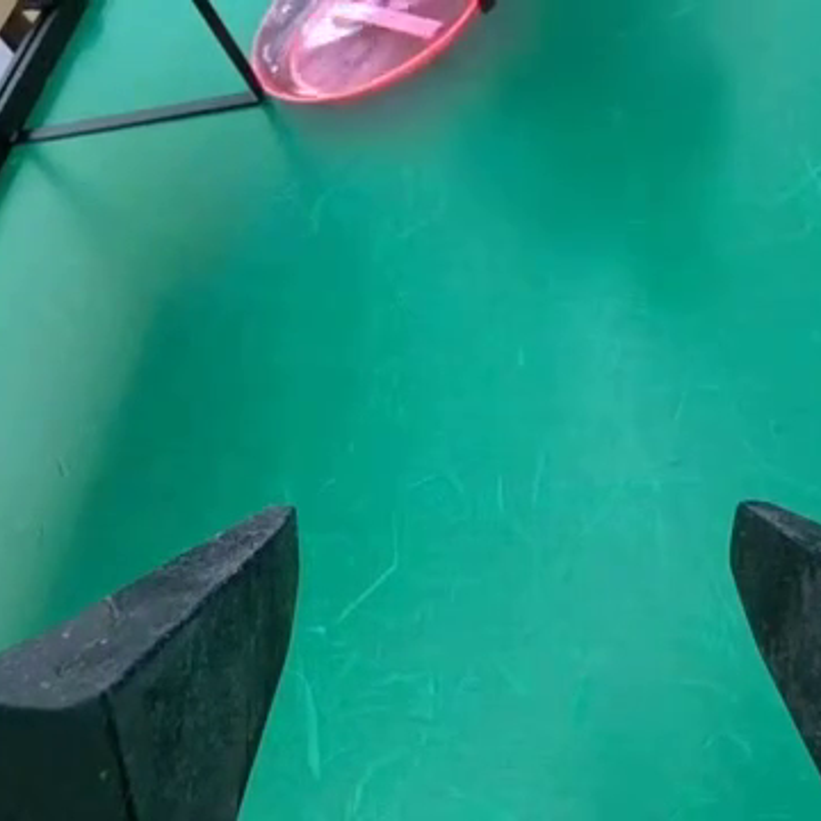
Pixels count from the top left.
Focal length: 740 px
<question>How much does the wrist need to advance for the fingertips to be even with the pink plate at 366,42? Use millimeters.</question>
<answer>380 millimeters</answer>
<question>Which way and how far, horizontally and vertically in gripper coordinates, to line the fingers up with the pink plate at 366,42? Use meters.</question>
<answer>0.061 meters to the left, 0.115 meters up</answer>
